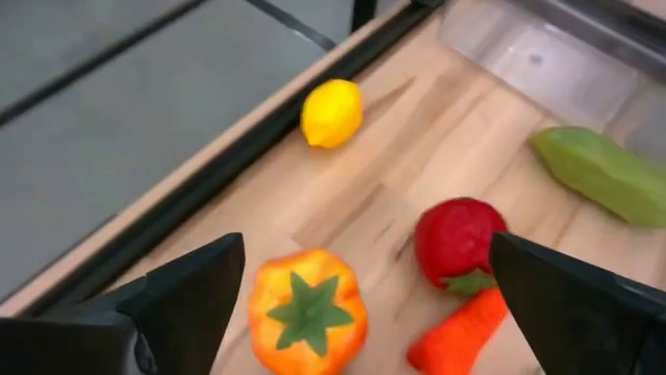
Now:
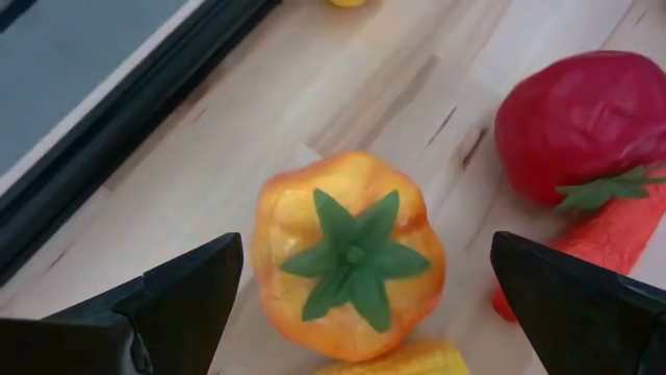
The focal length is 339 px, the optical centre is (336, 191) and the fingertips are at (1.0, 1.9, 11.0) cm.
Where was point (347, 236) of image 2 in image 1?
[306, 300]
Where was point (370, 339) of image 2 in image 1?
[316, 364]
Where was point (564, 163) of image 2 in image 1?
[445, 263]
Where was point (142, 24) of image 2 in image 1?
[188, 148]
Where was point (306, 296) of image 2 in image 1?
[279, 334]
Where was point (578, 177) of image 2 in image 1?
[451, 273]
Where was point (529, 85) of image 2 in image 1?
[430, 213]
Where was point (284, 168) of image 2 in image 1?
[274, 254]
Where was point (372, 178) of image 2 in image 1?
[325, 266]
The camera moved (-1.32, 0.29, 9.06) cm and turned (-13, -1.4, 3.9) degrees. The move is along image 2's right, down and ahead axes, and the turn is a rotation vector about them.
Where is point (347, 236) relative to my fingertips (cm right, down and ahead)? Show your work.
Match in image 1: (306, 300)
Lens distortion: small
Without the rotation = (306, 300) rotated by (13, 1.4, -3.9) degrees = (320, 221)
Disparity in x = 320 − 347 = -27 px
Pixels from centre = 320 − 336 = -16 px
Depth = (focal length × move right − pixels from centre × move ahead) / disparity = (339 × (-1.32) − (-16) × 9.06) / (-27) = (-447.48 − (-144.96)) / (-27) = -302.52 / (-27) = 11.2 cm
Right of the camera = (x − centre x) × depth / focal length = (347 − 336) × 11.2 / 339 = 0.4 cm
Down from the camera = (y − centre y) × depth / focal length = (236 − 191) × 11.2 / 339 = 1.5 cm
From the fingertips = (right, down, depth) − fingertips = (0.4, 1.5, 11.2) − (1.0, 1.9, 11.0) = (-0.6, -0.4, 0.2) cm
Would closing now pinch that exact spot? yes
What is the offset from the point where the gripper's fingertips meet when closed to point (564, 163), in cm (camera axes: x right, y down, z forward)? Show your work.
Match in image 1: (445, 263)
Lens distortion: small
Without the rotation = (445, 263) rotated by (13, 1.4, -3.9) degrees = (454, 178)
Disparity in x = 454 − 564 = -110 px
Pixels from centre = 454 − 336 = 118 px
Depth = (focal length × move right − pixels from centre × move ahead) / disparity = (339 × (-1.32) − 118 × 9.06) / (-110) = (-447.48 − 1069.08) / (-110) = -1516.56 / (-110) = 13.8 cm
Right of the camera = (x − centre x) × depth / focal length = (564 − 336) × 13.8 / 339 = 9.3 cm
Down from the camera = (y − centre y) × depth / focal length = (163 − 191) × 13.8 / 339 = -1.1 cm
From the fingertips = (right, down, depth) − fingertips = (9.3, -1.1, 13.8) − (1.0, 1.9, 11.0) = (8.3, -3.0, 2.8) cm
Would closing now pinch that exact spot? no
